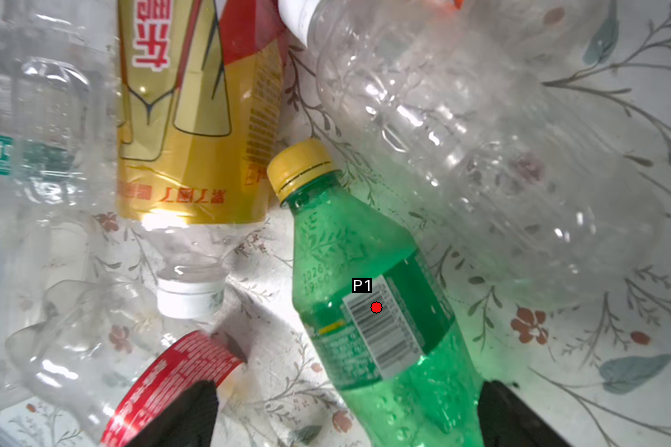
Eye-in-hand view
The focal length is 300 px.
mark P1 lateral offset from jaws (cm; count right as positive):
1
